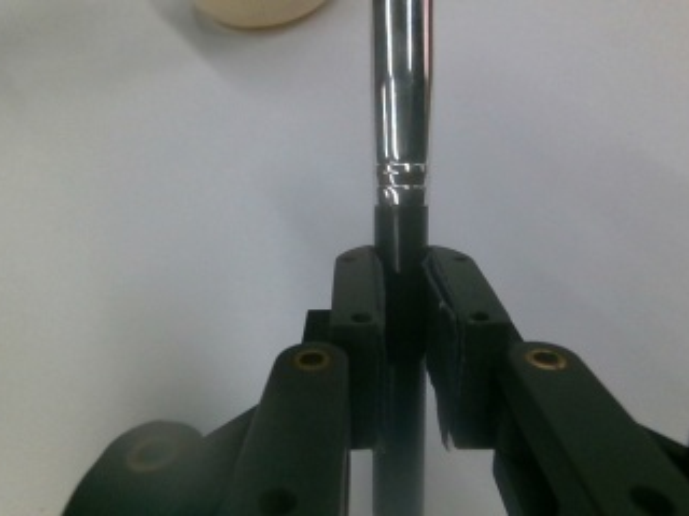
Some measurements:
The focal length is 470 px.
Can you tell how much farther the camera is from the spot at pixel (156, 37) than from the polished silver ferrule seen at (399, 97)? I need it in centimeters.
Around 20.9 centimetres.
Please identify which of the spot at pixel (143, 284) and the spot at pixel (543, 44) is nearest the camera.
The spot at pixel (143, 284).
Give the depth of the spot at pixel (388, 87) relative to the camera. I need it in centimeters.
Around 8.5 centimetres.
Is it more than 30 centimetres from the camera to the spot at pixel (201, 140)?
No.
Give me the depth of the spot at pixel (102, 392). I need it in centimeters.
Around 18.4 centimetres.
How far does the camera sit from the spot at pixel (603, 368)? I need it in centimeters.
Around 16.5 centimetres.
